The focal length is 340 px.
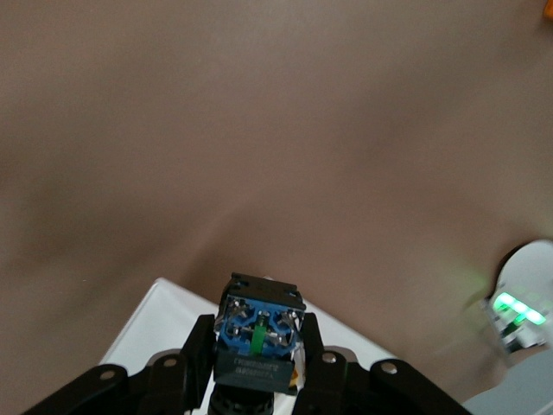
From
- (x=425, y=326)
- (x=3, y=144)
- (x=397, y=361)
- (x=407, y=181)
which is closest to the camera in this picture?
(x=397, y=361)

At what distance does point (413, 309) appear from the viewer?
60.1 centimetres

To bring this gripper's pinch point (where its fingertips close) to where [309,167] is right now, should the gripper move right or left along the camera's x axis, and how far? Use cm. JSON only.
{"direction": "right", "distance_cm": 5.6}

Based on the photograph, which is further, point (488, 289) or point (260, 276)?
point (488, 289)

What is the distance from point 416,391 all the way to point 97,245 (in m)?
0.456

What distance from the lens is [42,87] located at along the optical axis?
1.284 ft

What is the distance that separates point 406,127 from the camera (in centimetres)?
50.6

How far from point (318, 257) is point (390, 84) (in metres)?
0.280

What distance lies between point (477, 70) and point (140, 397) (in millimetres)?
598

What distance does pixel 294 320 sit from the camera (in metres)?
0.137

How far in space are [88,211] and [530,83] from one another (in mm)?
693

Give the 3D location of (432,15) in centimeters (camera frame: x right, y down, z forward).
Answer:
(21.9, -27.5, 47.0)

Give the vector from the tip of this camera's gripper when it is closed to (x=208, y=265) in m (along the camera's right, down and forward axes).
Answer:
(-0.092, 0.024, 0.329)

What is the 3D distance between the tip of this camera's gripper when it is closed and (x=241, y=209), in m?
0.327

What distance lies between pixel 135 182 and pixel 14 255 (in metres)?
0.181

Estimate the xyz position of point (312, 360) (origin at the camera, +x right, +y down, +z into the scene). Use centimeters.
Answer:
(1.2, 5.3, 11.6)

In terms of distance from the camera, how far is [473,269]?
1.996 feet

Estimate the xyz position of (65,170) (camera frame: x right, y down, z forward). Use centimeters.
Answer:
(-26.9, -4.8, 41.9)

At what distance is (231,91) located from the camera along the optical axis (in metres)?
0.439

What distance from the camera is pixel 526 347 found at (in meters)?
0.667

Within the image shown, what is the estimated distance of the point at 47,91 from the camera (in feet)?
1.290

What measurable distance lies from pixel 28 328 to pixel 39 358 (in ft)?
0.166

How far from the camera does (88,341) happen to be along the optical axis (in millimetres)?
482

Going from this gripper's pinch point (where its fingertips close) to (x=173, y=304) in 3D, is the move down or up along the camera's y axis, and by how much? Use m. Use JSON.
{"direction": "down", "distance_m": 0.037}

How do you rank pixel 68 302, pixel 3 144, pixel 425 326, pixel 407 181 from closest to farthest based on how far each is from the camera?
pixel 3 144 < pixel 68 302 < pixel 407 181 < pixel 425 326

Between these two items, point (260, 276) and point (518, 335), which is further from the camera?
point (518, 335)

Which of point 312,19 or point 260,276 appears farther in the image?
point 260,276
